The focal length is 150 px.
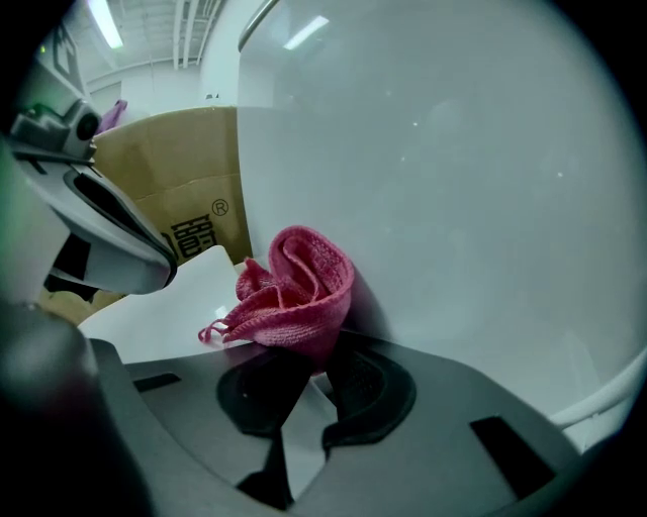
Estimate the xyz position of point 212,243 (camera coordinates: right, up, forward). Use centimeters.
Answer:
(-23.3, 2.3, 28.6)

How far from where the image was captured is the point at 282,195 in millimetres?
105

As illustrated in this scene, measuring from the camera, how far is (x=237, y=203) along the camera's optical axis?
286mm

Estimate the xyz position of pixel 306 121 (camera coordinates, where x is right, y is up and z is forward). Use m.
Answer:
(-0.008, 0.067, 0.063)

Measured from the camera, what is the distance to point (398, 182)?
0.045 meters

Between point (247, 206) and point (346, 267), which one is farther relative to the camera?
point (247, 206)

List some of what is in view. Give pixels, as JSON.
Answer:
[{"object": "pink cloth", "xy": [293, 289]}]

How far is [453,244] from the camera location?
39 millimetres

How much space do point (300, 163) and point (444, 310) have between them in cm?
9.8

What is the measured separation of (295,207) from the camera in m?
0.097

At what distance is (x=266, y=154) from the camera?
0.105m

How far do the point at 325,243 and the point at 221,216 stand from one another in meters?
0.284

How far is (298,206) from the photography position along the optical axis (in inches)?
3.71

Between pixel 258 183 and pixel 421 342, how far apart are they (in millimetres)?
172

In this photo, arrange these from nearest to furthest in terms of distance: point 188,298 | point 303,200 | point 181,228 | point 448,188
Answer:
1. point 448,188
2. point 303,200
3. point 188,298
4. point 181,228

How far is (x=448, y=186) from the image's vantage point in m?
0.034

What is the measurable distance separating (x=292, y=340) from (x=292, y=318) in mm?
13

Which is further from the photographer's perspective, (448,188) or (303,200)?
(303,200)
